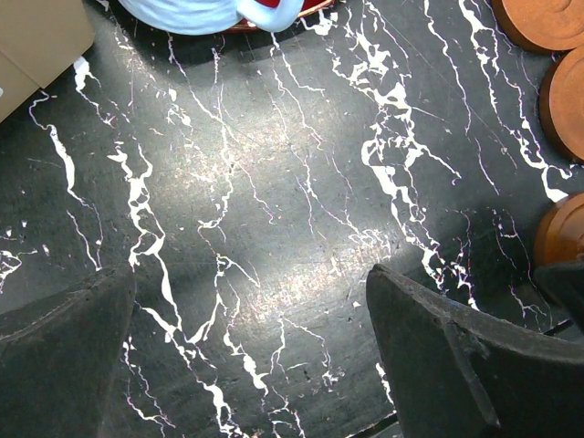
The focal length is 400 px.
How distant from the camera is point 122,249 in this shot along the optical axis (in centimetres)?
28.2

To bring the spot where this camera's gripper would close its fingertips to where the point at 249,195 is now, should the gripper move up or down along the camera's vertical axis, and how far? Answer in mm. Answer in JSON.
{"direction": "up", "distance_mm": 37}

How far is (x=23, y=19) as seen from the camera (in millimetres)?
194

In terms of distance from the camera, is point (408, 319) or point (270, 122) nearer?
point (408, 319)

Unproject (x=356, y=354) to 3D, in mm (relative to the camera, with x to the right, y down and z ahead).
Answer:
(52, 110, 324)

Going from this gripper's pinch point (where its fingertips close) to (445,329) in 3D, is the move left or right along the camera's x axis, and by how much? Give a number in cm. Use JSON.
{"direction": "right", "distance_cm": 5.1}

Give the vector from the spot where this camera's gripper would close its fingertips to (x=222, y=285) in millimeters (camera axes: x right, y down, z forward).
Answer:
(-38, 32, 151)

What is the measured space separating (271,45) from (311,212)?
13.6 centimetres

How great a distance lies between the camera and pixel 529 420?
6.6 centimetres

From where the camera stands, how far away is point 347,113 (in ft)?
1.070

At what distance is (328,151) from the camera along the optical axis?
32.1cm

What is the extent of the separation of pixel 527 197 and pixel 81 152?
373 mm

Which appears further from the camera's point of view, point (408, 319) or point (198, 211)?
point (198, 211)

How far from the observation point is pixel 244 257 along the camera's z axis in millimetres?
304

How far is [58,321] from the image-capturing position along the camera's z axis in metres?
0.087

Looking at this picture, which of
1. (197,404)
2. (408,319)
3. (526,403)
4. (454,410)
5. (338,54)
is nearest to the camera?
(526,403)

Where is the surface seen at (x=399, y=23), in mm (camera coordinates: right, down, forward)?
(89, -164, 339)

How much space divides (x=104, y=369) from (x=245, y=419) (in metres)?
0.216

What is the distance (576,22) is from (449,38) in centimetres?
11.7

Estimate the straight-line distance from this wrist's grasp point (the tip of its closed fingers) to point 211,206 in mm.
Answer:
159

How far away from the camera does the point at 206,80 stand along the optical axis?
29.9cm

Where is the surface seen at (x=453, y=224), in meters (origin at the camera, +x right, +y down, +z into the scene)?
(0.136, 0.004, 0.347)

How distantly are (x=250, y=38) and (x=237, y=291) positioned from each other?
197 millimetres

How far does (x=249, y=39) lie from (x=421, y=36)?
147mm

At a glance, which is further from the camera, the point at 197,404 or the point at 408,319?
the point at 197,404

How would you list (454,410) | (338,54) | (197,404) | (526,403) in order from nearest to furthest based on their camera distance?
(526,403) → (454,410) → (197,404) → (338,54)

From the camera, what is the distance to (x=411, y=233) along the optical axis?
0.338 metres
